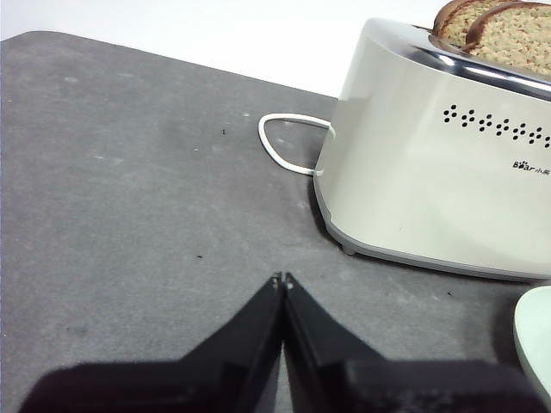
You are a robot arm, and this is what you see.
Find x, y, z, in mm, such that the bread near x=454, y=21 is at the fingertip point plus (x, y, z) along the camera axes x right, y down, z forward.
(147, -186, 202)

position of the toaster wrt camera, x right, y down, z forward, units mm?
(113, -27, 293)

